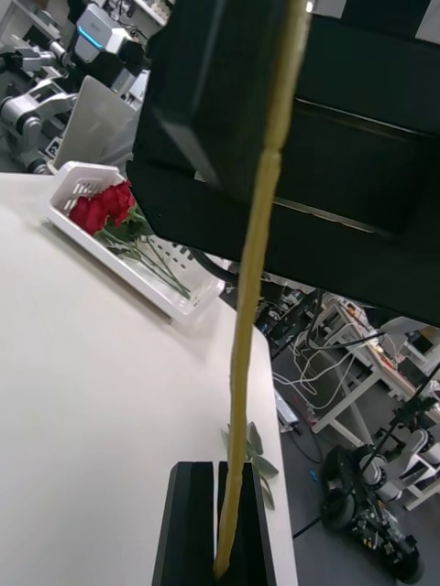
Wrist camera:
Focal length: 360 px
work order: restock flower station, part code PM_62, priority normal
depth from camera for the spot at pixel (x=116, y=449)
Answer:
0.377 metres
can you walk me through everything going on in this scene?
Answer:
a dark gripper is holding a long, thin yellowish-brown stem over a white table, with some green leaves next to it. a white basket with red flowers sits near the table's edge. behind it is a cluttered room with robot arms, cables and a workbench.
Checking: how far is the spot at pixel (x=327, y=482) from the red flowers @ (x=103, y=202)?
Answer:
2.205 metres
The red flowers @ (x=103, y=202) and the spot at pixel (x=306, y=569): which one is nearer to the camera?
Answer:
The red flowers @ (x=103, y=202)
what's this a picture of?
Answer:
it's a tilted view from a robot gripper holding a long stem above a white table, with a basket of red flowers and lab equipment in the background.
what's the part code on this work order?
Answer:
the part code is PM_62.
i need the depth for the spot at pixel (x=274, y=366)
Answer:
3.298 metres
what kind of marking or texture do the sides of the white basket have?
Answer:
rows of small cut-out holes
